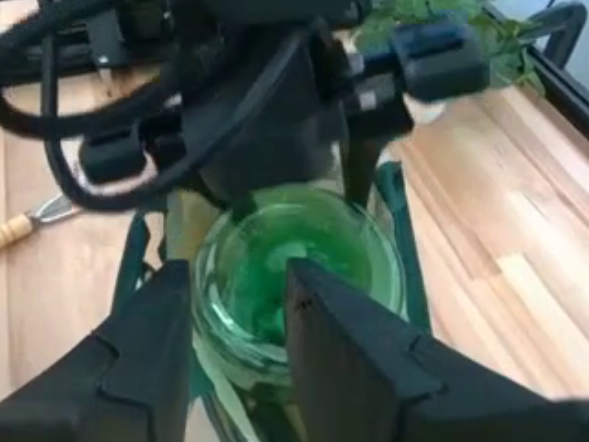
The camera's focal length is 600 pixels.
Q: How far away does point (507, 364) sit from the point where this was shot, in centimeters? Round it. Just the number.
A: 44
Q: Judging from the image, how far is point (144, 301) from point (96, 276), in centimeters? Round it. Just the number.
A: 39
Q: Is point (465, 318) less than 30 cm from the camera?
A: no
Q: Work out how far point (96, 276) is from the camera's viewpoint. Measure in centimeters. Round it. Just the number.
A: 45
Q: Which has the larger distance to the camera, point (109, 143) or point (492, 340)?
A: point (492, 340)
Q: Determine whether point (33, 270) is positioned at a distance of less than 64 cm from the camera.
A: yes
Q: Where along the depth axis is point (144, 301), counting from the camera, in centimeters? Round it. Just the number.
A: 8
